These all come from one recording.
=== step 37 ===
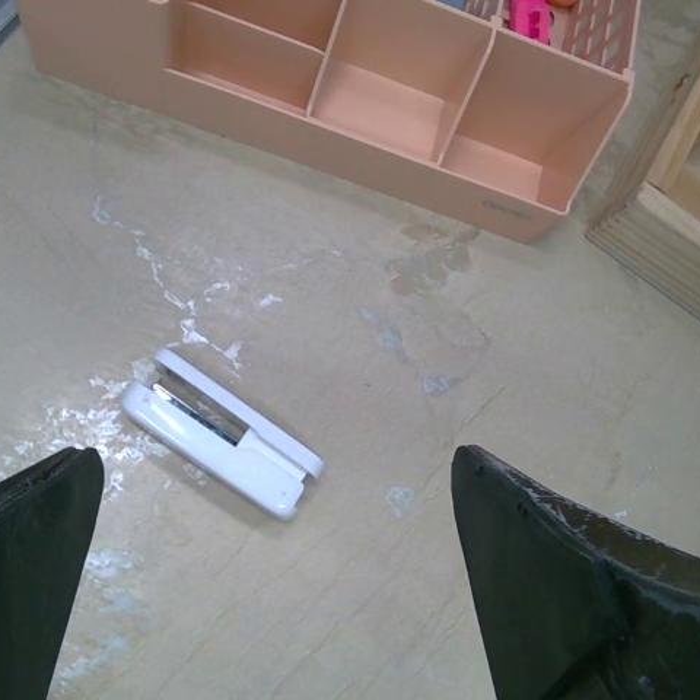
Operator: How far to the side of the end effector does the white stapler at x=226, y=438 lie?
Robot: Just about 3.2 centimetres to the left.
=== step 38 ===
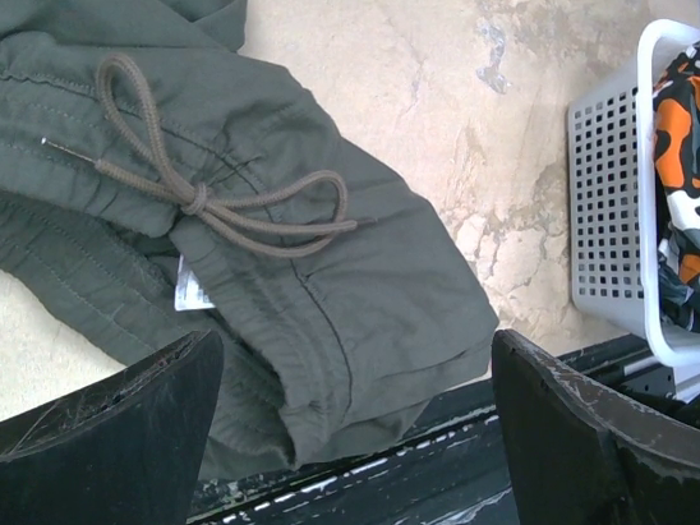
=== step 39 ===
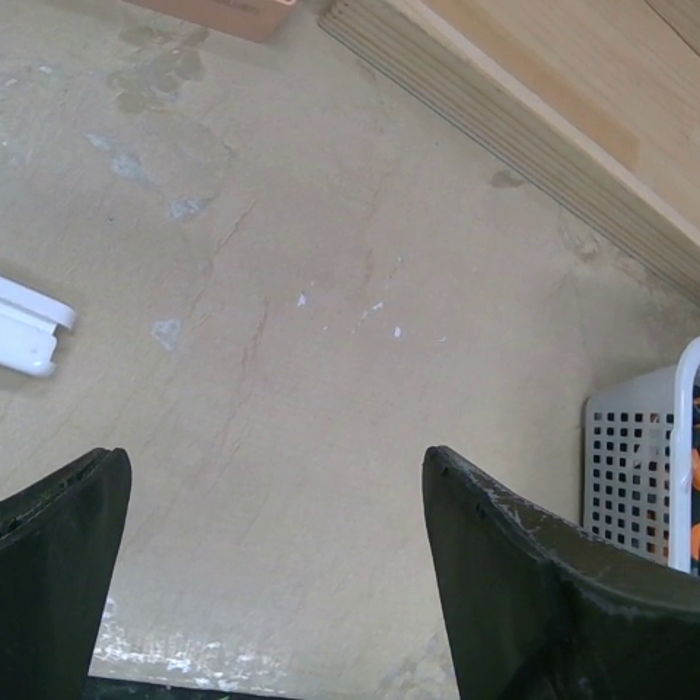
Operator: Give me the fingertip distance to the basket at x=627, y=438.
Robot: approx 35.9 centimetres
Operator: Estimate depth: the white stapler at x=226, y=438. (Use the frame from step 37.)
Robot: Estimated at 31.2 centimetres.
